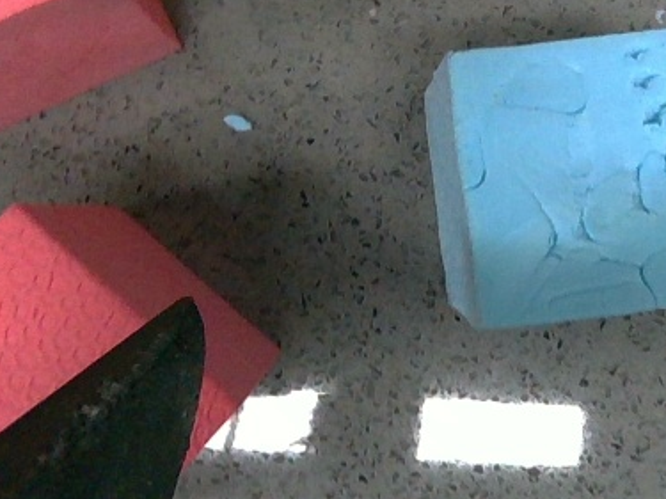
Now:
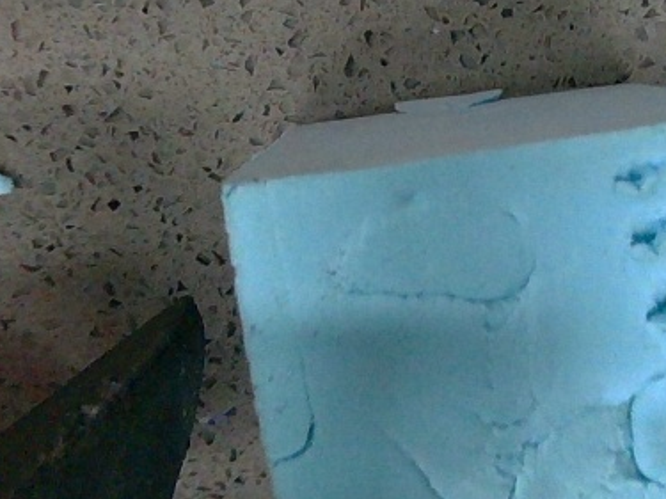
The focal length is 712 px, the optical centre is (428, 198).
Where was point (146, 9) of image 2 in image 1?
[338, 25]
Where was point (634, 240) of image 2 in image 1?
[635, 85]
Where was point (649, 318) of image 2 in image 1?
[644, 124]
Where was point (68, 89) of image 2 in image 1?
[288, 70]
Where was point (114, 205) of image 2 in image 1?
[310, 141]
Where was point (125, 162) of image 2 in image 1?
[319, 115]
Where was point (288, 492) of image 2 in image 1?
[472, 206]
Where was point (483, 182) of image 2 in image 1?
[565, 56]
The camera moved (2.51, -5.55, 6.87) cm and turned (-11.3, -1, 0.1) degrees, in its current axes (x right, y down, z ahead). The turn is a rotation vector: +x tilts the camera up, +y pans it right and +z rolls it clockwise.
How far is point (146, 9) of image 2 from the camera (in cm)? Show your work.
Match in image 1: (338, 25)
Lens distortion: small
Corrected for the turn = (338, 25) rotated by (11.3, 1, -0.1) degrees = (344, -133)
Disparity in x = 344 - 146 = 198 px
Pixels from centre = 344 - 428 = -84 px
Depth = (focal length × move right - pixels from centre × move ahead) / disparity = (712 × 2.51 - (-84) × 6.87) / 198 = (1787.12 - (-577.08)) / 198 = 2364.2 / 198 = 11.9 cm
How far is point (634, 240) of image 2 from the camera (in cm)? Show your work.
Match in image 1: (635, 85)
Lens distortion: small
Corrected for the turn = (635, 85) rotated by (11.3, 1, -0.1) degrees = (660, -67)
Disparity in y = -67 - 240 = -307 px
Pixels from centre = -67 - 198 = -265 px
Depth = (focal length × move down - pixels from centre × move ahead) / disparity = (712 × (-5.55) - (-265) × 6.87) / (-307) = (-3951.6 - (-1820.55)) / (-307) = -2131.05 / (-307) = 6.9 cm
